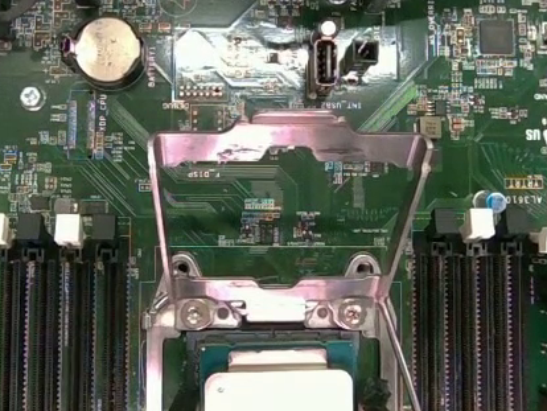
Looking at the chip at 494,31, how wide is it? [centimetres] ~1.1 cm
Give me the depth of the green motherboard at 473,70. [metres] ~0.167 m
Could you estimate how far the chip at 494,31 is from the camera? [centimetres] ~16.8 cm
